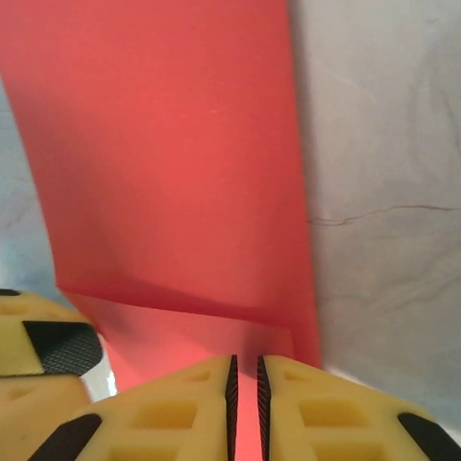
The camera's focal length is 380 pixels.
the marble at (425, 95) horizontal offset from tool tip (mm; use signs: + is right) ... 32
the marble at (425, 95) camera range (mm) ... 68
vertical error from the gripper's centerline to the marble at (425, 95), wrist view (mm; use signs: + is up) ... 65
